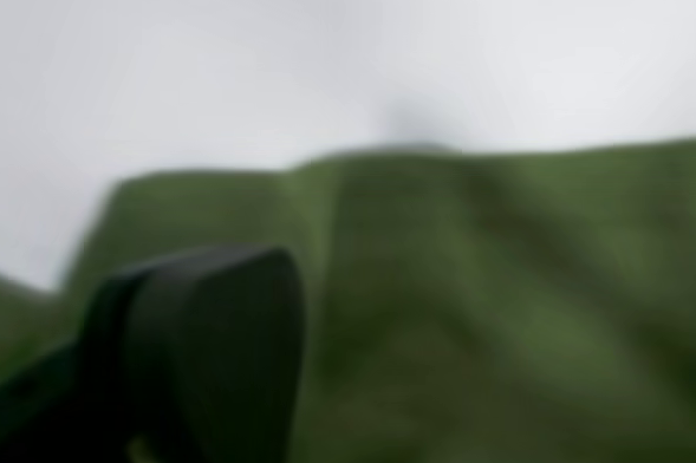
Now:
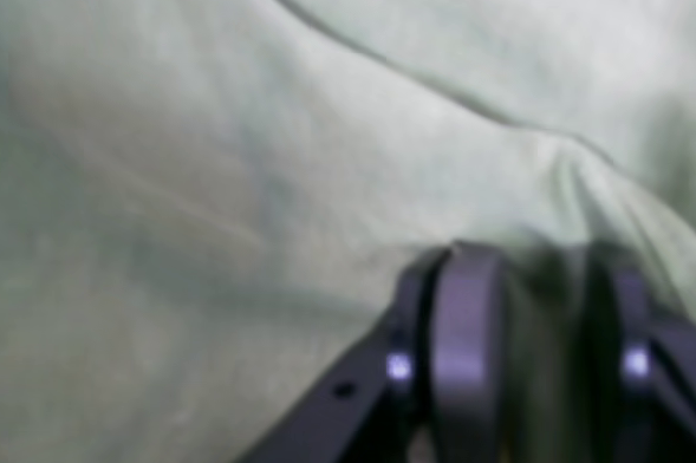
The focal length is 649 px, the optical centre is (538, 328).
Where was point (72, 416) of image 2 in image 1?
out of view
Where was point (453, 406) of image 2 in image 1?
moved
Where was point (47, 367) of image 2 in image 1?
out of view
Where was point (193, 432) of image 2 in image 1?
out of view
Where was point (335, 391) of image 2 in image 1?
on the gripper
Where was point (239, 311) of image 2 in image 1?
out of view
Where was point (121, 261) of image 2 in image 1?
out of view
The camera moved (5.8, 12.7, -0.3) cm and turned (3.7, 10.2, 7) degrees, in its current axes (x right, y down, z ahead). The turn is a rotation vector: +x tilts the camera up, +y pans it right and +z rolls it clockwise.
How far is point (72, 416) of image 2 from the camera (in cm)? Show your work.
Same point in image 1: out of view, so can't triangulate
Estimated depth ≈ 11.8 cm
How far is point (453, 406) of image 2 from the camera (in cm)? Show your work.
Same point in image 1: it moved, so can't triangulate
Estimated depth ≈ 9.0 cm
